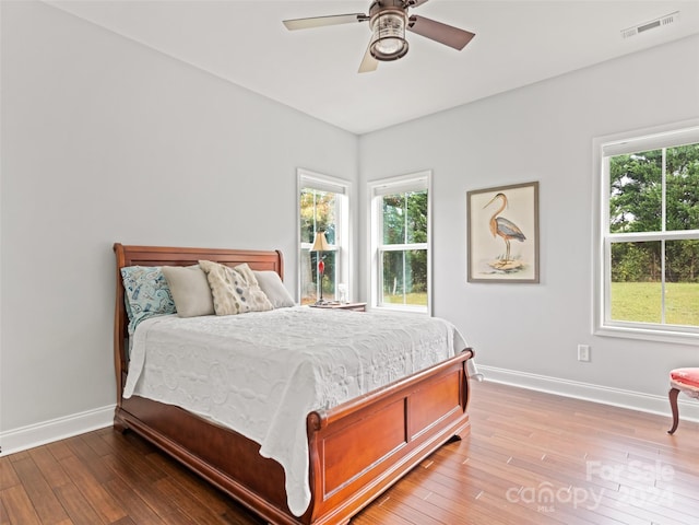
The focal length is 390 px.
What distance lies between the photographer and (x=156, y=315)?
2.71 m

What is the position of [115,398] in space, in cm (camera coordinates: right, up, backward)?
(-175, -101, -287)

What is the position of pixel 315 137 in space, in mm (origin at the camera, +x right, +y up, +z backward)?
(-406, 1478, -4551)

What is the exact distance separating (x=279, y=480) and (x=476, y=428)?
1.67 meters

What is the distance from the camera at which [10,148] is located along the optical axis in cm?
244

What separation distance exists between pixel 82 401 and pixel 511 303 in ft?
12.2

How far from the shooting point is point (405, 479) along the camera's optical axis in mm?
2088

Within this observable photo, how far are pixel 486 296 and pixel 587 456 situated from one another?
1.87 metres

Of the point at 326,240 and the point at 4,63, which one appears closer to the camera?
the point at 4,63

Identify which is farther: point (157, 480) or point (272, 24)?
point (272, 24)

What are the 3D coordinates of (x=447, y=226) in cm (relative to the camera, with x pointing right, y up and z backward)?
(109, 40, -431)

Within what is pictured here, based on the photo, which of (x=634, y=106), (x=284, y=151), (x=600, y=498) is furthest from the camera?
(x=284, y=151)

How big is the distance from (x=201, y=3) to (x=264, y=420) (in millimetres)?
2619

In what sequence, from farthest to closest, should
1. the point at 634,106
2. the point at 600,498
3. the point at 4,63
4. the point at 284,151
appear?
the point at 284,151 → the point at 634,106 → the point at 4,63 → the point at 600,498

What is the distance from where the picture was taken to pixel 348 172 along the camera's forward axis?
16.5 ft

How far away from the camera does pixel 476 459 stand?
7.52ft

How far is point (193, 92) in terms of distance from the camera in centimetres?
338

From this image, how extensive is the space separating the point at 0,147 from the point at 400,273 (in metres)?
3.83

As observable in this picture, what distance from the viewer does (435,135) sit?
14.4ft

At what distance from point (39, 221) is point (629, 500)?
148 inches

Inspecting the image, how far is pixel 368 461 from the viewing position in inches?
73.3

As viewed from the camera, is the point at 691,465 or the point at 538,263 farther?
the point at 538,263

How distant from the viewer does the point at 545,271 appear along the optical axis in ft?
11.8
